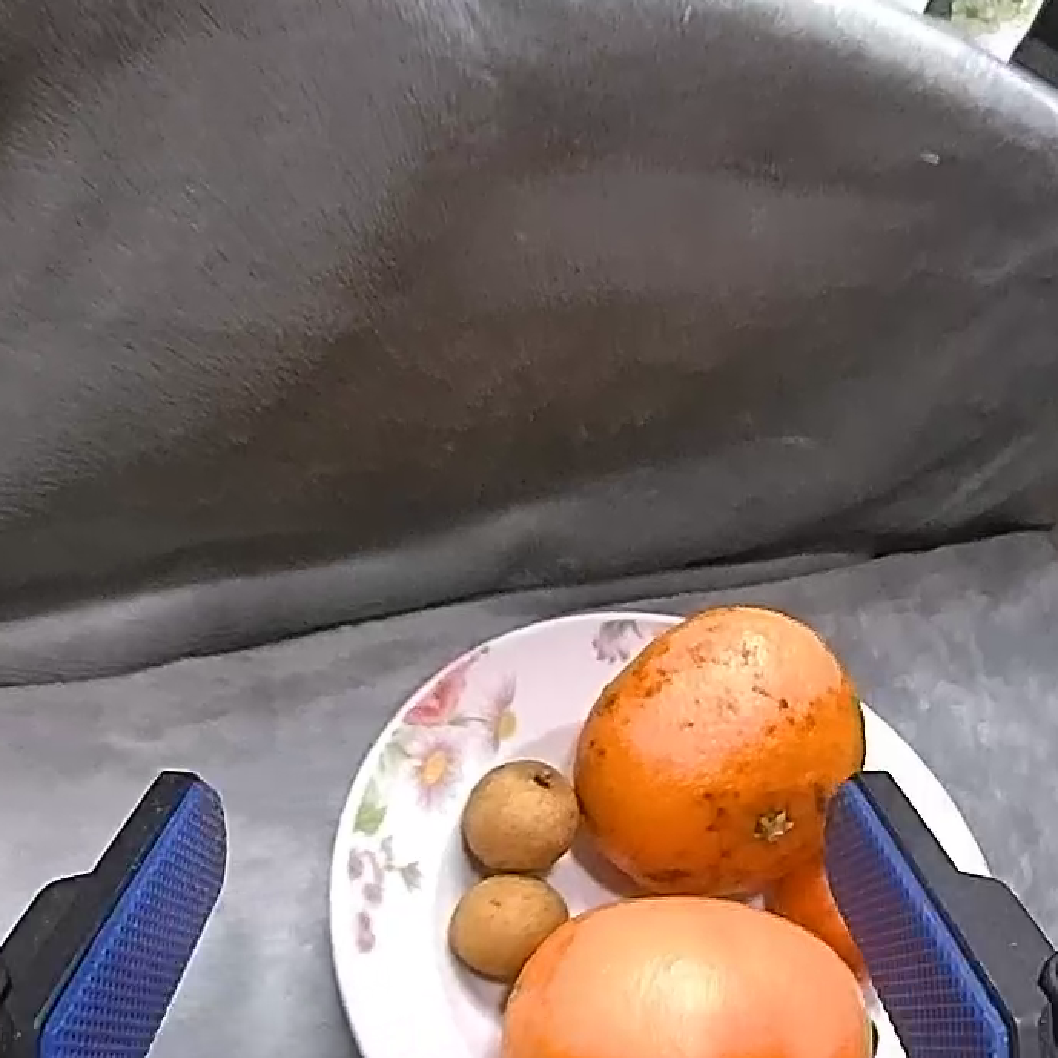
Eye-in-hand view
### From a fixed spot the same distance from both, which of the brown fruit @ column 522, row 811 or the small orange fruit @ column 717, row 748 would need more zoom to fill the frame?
the brown fruit

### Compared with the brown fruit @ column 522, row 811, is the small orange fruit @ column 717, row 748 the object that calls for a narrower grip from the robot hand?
no

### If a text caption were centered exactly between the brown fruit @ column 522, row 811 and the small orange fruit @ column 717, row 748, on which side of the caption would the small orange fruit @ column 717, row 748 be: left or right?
right

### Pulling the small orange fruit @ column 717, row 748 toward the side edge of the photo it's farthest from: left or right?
left

